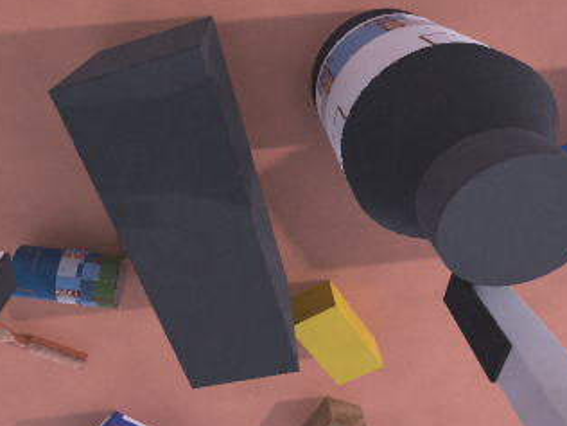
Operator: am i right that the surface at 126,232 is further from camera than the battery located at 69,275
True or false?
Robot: False
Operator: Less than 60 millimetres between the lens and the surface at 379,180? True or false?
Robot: False
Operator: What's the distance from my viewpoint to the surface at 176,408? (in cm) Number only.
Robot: 28.8
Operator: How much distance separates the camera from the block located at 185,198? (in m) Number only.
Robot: 0.148
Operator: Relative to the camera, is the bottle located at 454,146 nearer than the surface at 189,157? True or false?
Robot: True
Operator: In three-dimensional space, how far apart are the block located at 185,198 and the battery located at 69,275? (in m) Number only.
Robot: 0.092
